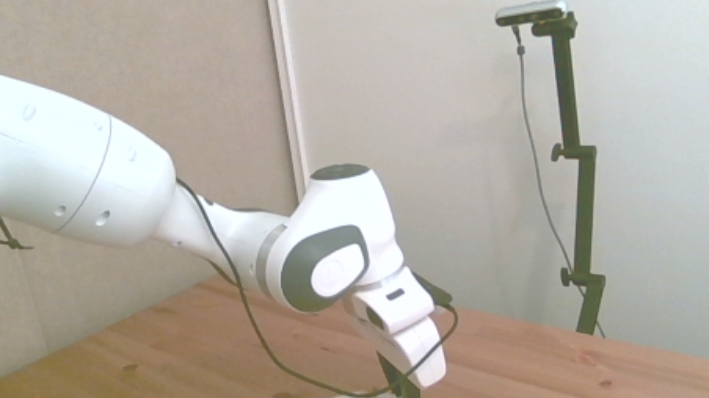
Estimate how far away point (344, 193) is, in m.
0.662
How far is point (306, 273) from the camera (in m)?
0.620
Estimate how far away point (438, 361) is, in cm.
69.0
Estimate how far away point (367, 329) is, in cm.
79.1
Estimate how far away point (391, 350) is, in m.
0.737
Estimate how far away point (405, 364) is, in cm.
71.1
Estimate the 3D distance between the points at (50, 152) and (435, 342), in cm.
44.1
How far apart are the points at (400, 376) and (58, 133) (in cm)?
50.3
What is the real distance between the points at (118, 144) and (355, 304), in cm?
34.3
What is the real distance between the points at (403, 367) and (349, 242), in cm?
18.2
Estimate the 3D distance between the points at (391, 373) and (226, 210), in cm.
30.7
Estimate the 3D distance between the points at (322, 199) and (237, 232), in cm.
11.2
